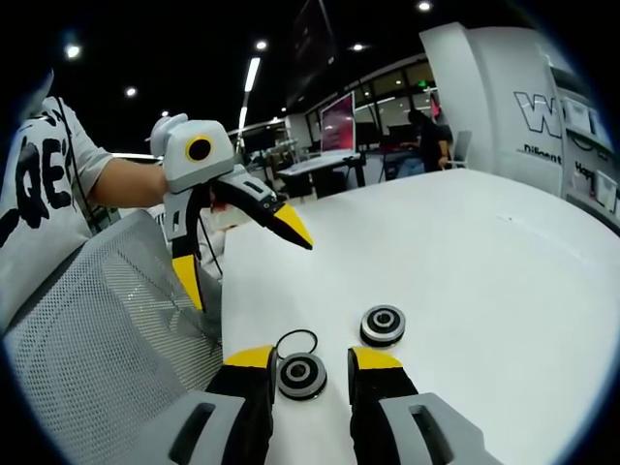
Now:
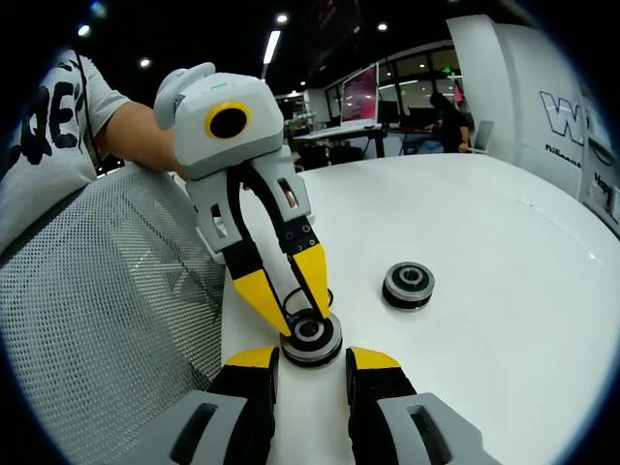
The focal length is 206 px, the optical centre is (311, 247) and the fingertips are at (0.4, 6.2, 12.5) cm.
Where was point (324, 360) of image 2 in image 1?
[313, 394]
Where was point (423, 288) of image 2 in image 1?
[396, 327]
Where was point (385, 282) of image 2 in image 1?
[361, 326]
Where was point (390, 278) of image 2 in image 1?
[366, 323]
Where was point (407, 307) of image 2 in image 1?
[383, 345]
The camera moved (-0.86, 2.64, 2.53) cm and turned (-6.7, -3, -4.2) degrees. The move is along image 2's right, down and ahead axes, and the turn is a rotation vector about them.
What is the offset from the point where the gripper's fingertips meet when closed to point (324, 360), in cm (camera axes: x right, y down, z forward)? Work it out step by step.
In image 1: (313, 394)
Lens distortion: too large to triangulate
Depth ≈ 11.6 cm
Right of the camera ≈ 0.8 cm
Down from the camera ≈ 7.2 cm
From the fingertips = (right, down, depth) - fingertips = (0.8, 7.2, 11.6) - (0.4, 6.2, 12.5) = (0.4, 1.0, -0.9) cm
Is that point where the fingertips would close? yes
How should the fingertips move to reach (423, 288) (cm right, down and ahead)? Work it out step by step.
In image 1: (396, 327)
Lens distortion: too large to triangulate
Depth ≈ 13.9 cm
Right of the camera ≈ 8.6 cm
Down from the camera ≈ 3.1 cm
From the fingertips = (right, down, depth) - fingertips = (8.6, 3.1, 13.9) - (0.4, 6.2, 12.5) = (8.2, -3.1, 1.4) cm
Is that point where the fingertips would close? no
